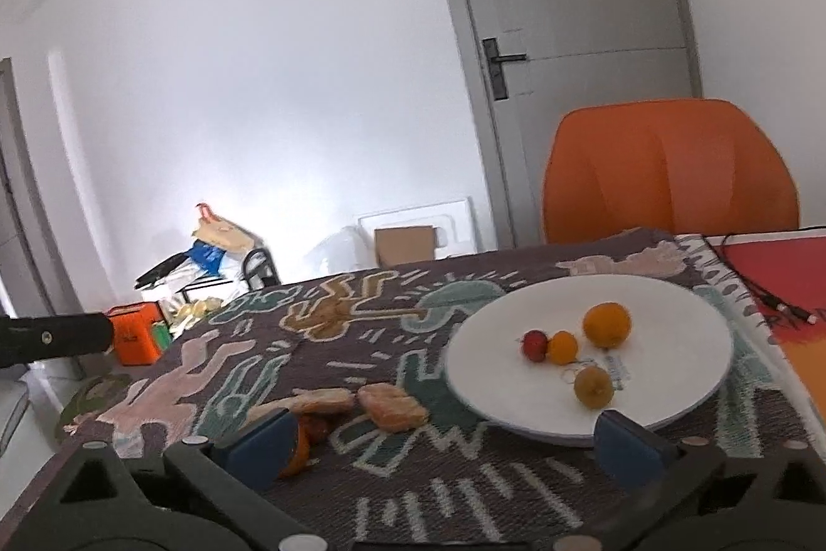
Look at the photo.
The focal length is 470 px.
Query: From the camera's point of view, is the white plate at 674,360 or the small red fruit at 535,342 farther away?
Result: The small red fruit sits farther back.
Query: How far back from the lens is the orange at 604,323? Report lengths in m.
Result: Estimated at 0.345 m.
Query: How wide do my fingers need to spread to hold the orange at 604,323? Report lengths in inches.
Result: 1.4 in or so.
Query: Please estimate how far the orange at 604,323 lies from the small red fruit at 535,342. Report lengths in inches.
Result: About 2.2 in, straight-line.
